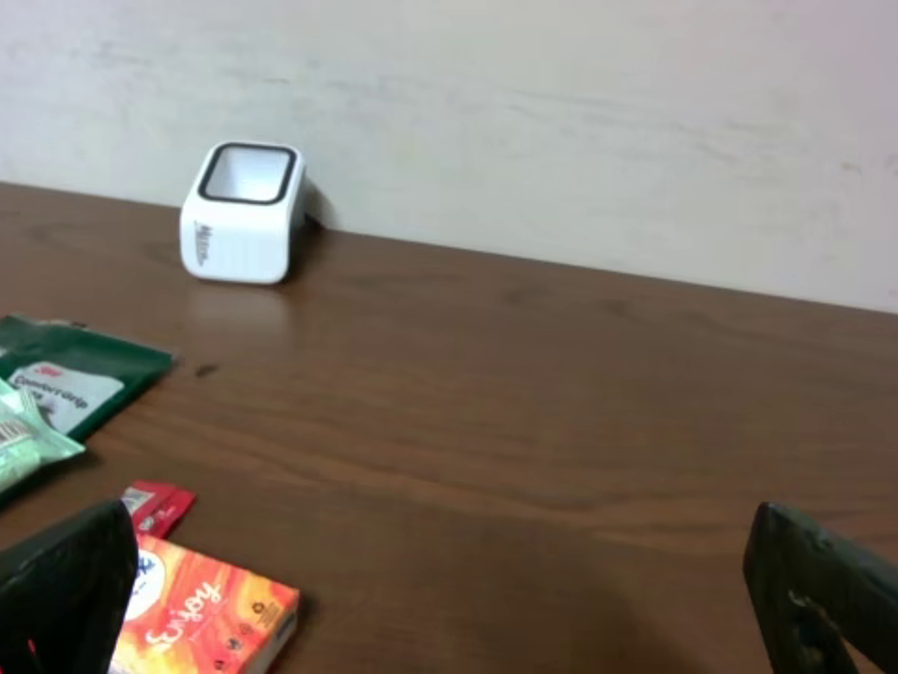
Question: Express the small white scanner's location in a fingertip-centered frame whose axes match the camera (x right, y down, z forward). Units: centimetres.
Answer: -15.2, -13.5, 38.7

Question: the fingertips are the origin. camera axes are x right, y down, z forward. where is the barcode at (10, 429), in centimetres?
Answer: -20.7, 1.2, 19.9

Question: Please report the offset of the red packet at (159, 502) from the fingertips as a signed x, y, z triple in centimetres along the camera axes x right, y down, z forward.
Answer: -13.4, 4.8, 20.2

